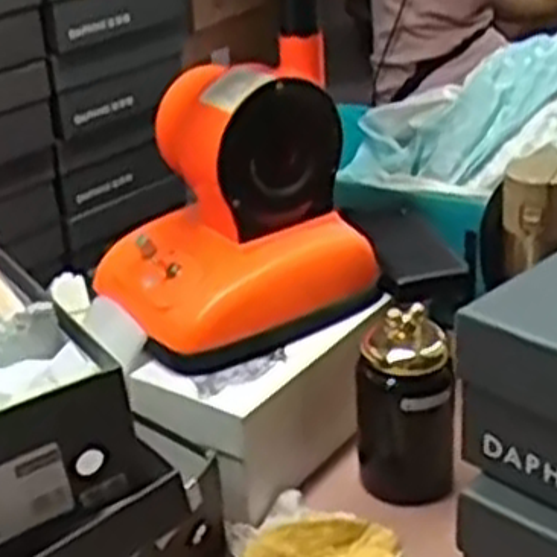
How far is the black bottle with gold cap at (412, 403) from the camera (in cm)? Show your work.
Edges: (410, 304), (410, 505)
True size ≈ 16.0 cm
Apparent size = 505 - 304 = 201 px
Focal length ≈ 1050 px
Distance = focal length * true size / apparent size = 1050 * 16.0 / 201 = 83.6 cm
